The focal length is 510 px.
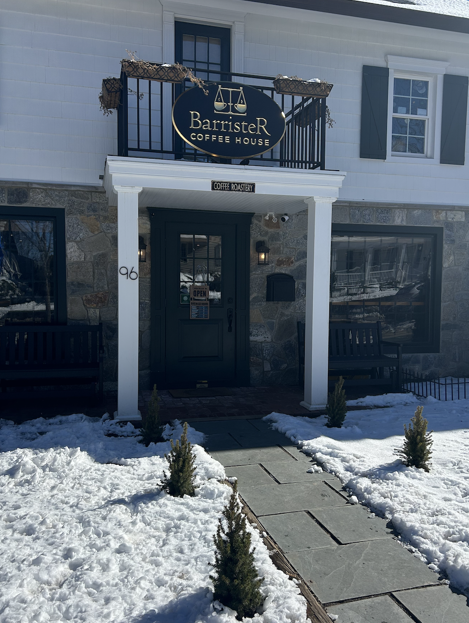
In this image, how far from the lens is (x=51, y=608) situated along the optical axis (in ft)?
8.49

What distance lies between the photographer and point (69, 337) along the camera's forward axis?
23.0 feet

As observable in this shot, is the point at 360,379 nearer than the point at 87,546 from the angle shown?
No

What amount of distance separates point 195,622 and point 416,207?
25.4 ft

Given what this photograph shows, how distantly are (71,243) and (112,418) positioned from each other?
2711mm

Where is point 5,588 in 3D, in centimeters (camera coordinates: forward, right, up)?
(273, -125, -151)

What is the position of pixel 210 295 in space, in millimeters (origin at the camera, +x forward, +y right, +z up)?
(7905, -367, 242)

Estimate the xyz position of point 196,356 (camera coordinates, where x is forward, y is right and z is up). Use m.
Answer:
(7.88, -0.59, -0.70)

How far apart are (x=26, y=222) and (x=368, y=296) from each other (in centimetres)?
545

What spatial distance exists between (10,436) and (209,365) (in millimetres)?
3324

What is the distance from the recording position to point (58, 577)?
2.87m

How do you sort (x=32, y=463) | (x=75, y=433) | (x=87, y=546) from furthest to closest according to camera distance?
(x=75, y=433) > (x=32, y=463) > (x=87, y=546)

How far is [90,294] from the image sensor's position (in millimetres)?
7356

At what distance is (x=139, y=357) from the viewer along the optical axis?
7.66 meters

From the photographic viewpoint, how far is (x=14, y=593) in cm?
269

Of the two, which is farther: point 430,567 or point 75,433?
point 75,433

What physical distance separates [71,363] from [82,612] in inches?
180

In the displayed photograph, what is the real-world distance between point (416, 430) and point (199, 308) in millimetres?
4107

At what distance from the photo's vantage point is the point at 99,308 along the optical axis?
740cm

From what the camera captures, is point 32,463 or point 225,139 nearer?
point 32,463

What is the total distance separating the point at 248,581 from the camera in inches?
101

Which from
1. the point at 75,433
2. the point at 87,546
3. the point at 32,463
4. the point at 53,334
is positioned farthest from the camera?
the point at 53,334

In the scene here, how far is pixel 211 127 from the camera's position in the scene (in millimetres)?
6102
